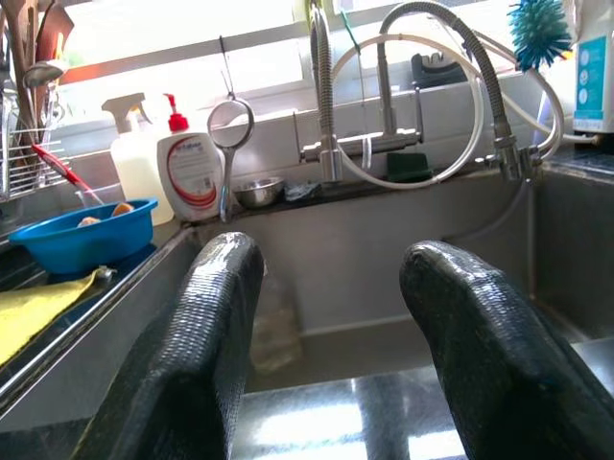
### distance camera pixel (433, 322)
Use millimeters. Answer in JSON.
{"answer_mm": 88}

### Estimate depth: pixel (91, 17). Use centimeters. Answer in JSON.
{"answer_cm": 63.7}

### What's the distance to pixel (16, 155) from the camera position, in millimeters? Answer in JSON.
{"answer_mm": 519}

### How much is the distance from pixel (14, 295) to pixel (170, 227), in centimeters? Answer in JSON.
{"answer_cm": 22.7}

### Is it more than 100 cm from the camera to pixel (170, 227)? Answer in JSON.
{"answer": false}

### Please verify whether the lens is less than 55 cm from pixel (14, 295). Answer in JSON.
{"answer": true}

